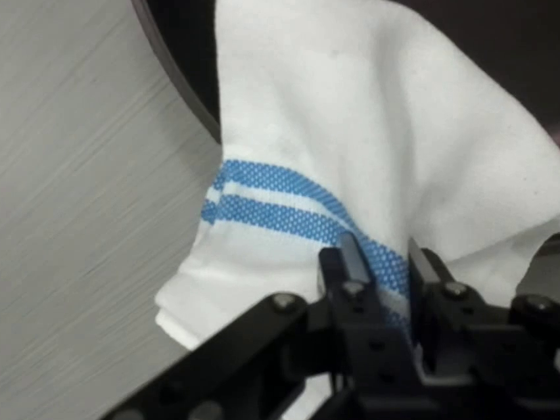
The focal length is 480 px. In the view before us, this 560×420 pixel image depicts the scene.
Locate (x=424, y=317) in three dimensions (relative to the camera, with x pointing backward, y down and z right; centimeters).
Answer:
(-13.2, 3.0, 4.0)

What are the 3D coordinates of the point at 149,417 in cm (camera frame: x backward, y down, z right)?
(-8.3, 3.6, -2.3)

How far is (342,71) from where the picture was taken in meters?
0.157

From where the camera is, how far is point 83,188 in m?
0.303

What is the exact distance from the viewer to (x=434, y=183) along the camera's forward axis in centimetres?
16.5

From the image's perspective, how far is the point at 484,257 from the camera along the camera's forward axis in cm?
17.3

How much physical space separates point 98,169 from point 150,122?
47 mm

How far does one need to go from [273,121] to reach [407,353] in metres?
0.100

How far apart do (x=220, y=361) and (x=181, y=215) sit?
208 millimetres

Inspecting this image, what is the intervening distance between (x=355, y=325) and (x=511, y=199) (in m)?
0.088

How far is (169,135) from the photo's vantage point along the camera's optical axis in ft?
0.921

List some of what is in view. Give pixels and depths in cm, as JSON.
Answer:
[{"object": "towel", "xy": [311, 89], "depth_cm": 16.0}]

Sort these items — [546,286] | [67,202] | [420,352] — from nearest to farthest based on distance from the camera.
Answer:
[420,352] < [546,286] < [67,202]

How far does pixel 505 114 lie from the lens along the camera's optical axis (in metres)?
0.163

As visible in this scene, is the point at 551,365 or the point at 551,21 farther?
the point at 551,21

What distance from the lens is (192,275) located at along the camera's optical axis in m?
0.181

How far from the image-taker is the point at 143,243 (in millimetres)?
310

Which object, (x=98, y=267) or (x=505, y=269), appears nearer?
(x=505, y=269)
